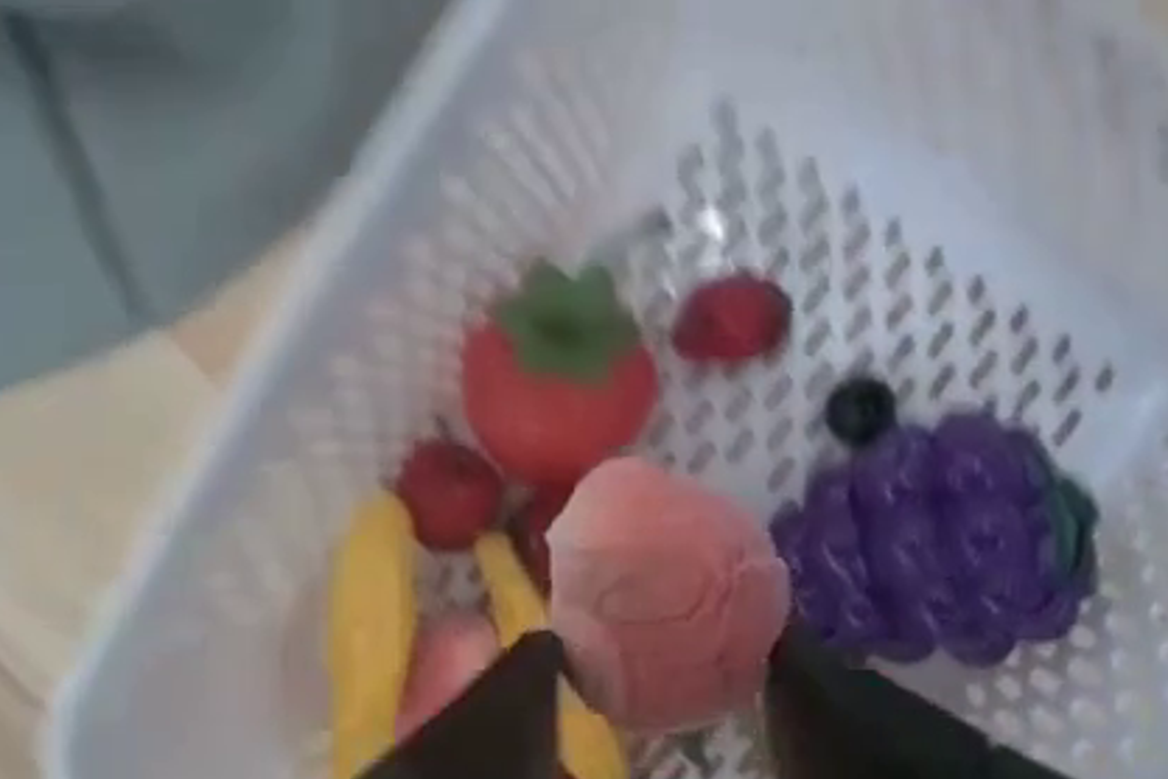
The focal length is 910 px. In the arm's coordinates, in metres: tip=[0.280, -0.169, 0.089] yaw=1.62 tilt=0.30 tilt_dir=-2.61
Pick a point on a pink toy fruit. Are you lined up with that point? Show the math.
Pink toy fruit: at (665, 589)
Where the gripper would land: (664, 660)
Error right in the image ≈ 0.001 m
Error up in the image ≈ 0.011 m
Image right, in the arm's axes = (cos(yaw), sin(yaw)) = (cos(1.62), sin(1.62)) = (-0.049, 0.999)
Image up, in the arm's axes = (-sin(yaw), cos(yaw)) = (-0.999, -0.049)
Move = error right * image right + error up * image up = 0.001 * (-0.049, 0.999) + 0.011 * (-0.999, -0.049) = (-0.011, 0.000) m
Target = tip + move = (0.280, -0.169) + (-0.011, 0.000) = (0.269, -0.169) m
Length of the move = sqrt((-0.011)^2 + 0.000^2) = 0.011 m
Lined up (within 0.02 m)? 0.011 < 0.02, so yes
